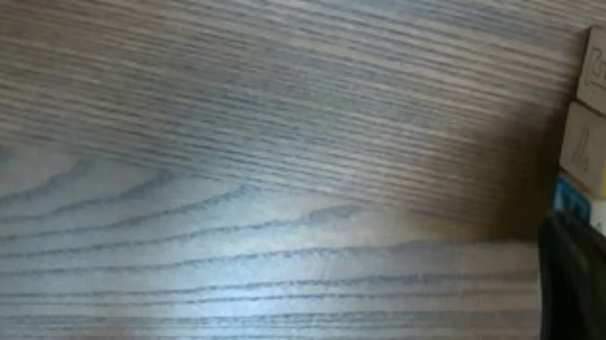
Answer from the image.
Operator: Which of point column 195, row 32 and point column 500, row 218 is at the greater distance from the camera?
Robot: point column 500, row 218
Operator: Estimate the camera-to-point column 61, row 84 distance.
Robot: 9.1 inches
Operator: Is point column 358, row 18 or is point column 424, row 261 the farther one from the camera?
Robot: point column 424, row 261
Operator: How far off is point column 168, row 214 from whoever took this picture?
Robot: 10.3 inches
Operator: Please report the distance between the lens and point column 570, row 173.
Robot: 10.4 inches
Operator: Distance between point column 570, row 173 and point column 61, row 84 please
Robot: 8.1 inches
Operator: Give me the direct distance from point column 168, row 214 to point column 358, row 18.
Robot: 4.3 inches
